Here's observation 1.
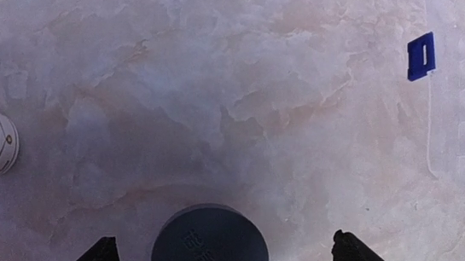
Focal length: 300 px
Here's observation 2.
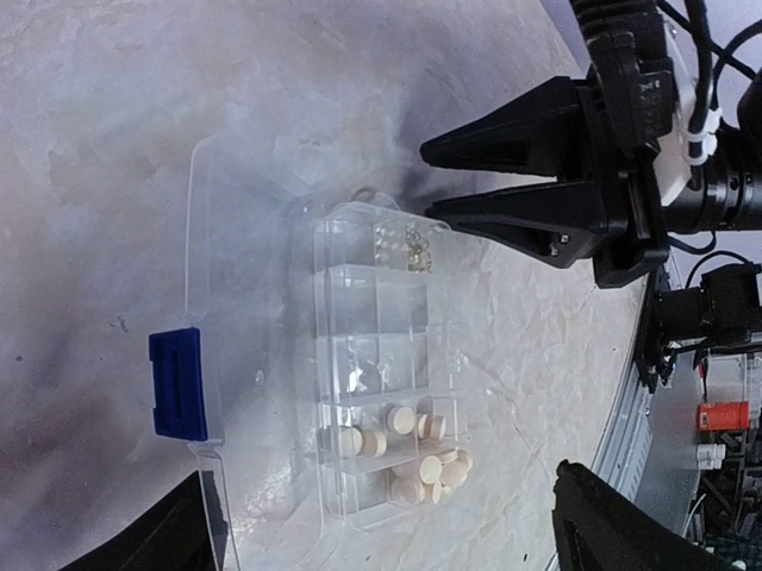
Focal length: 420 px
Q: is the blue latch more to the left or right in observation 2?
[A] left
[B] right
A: [A] left
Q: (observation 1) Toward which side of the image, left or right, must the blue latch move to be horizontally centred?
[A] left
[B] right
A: [A] left
